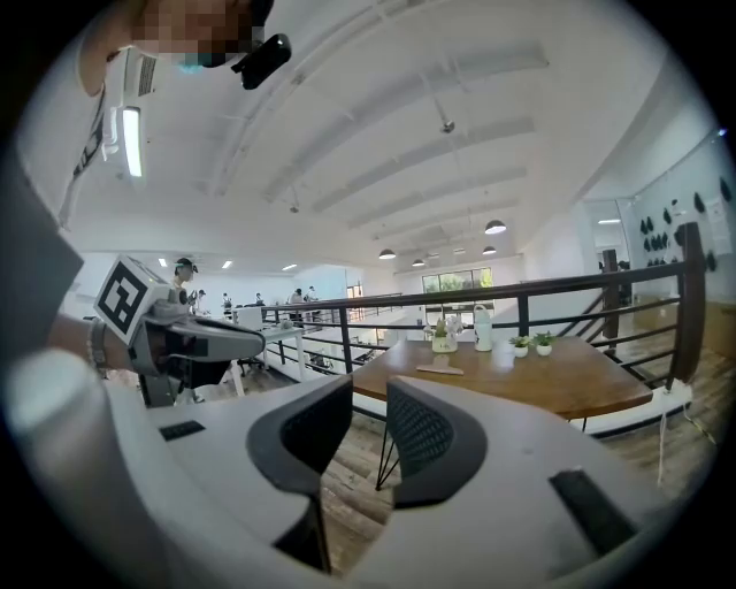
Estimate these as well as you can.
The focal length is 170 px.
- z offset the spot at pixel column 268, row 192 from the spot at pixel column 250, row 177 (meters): 0.6
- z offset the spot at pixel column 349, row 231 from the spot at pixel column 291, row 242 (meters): 1.1
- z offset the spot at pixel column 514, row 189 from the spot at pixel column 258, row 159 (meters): 0.8
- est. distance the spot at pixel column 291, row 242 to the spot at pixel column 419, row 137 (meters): 4.0
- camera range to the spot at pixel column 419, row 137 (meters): 2.4
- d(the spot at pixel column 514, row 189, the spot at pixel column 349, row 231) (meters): 5.0
